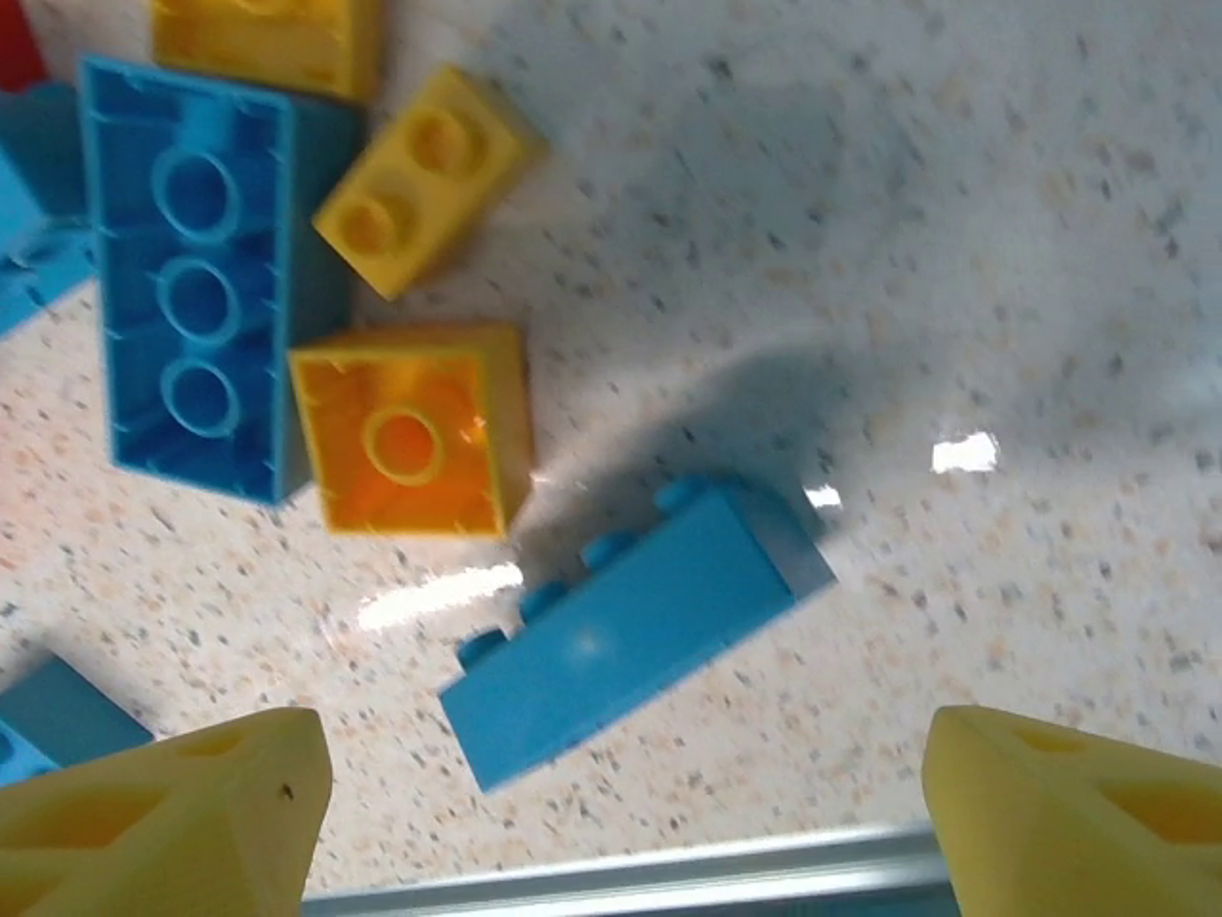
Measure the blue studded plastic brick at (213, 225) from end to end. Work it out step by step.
True size ≈ 6.4 cm
Edges: (197, 483), (223, 81)
Apparent size = √((223 - 197)² + (483 - 81)²) = 403 px
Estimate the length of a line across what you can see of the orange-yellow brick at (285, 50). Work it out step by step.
True size ≈ 3.3 cm
Edges: (153, 50), (379, 50)
Apparent size = 379 - 153 = 226 px
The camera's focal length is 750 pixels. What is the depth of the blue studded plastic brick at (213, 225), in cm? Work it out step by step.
Depth = focal length · true size / apparent size = 750 · 6.4 / 403 = 11.9 cm
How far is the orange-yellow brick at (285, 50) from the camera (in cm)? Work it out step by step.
Depth = focal length · true size / apparent size = 750 · 3.3 / 226 = 11.0 cm
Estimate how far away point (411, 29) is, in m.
0.117
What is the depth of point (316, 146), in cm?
10.9
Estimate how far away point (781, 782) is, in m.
0.158
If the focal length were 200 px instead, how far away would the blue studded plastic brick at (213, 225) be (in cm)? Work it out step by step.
Depth = focal length · true size / apparent size = 200 · 6.4 / 403 = 3.2 cm
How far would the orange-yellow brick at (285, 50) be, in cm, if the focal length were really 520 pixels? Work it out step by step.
Depth = focal length · true size / apparent size = 520 · 3.3 / 226 = 7.6 cm
